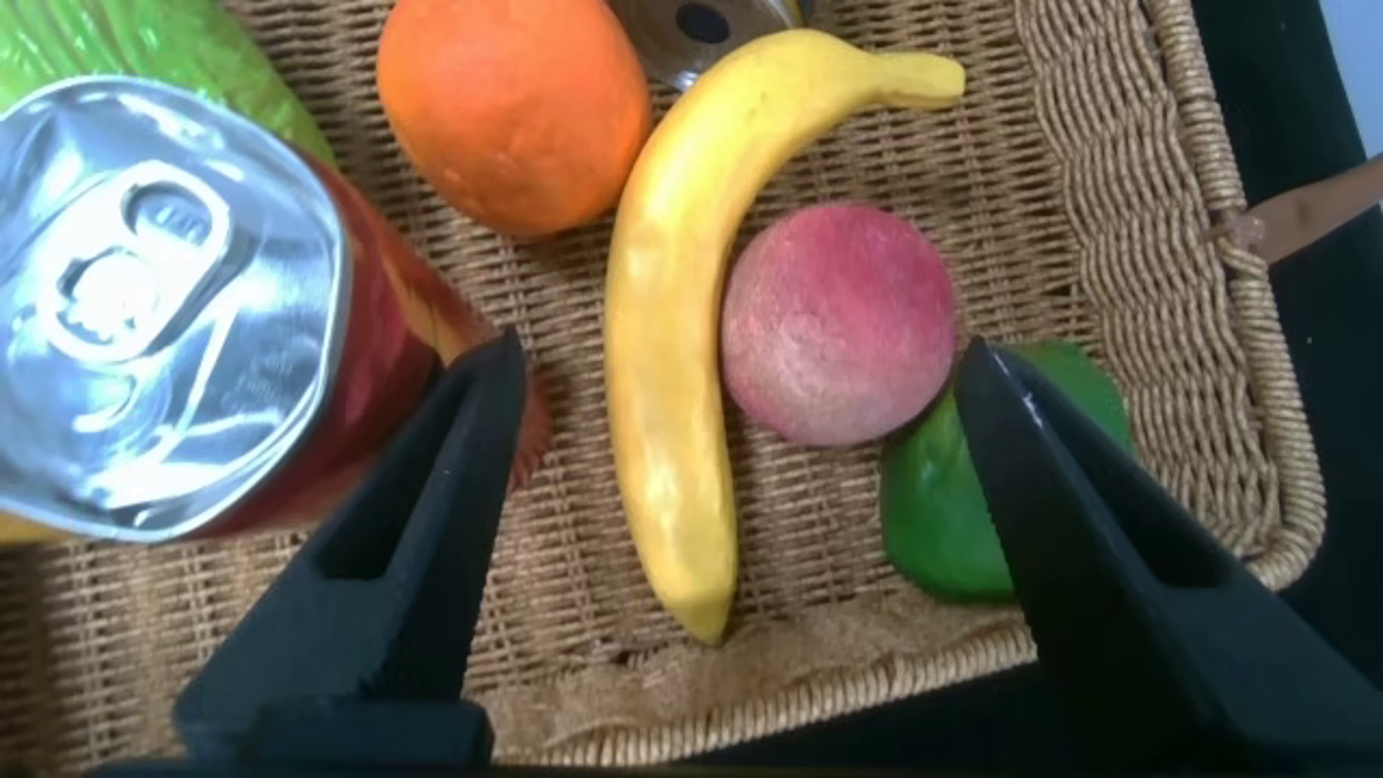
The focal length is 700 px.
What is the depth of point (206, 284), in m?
0.08
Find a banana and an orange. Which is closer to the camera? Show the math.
Banana: pixel (794, 78), depth ~ 19.1 cm
Orange: pixel (511, 74), depth ~ 17.0 cm
Compare the depths: 17.0 < 19.1
Closer to the camera: orange
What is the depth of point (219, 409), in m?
0.08
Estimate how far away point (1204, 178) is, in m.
0.21
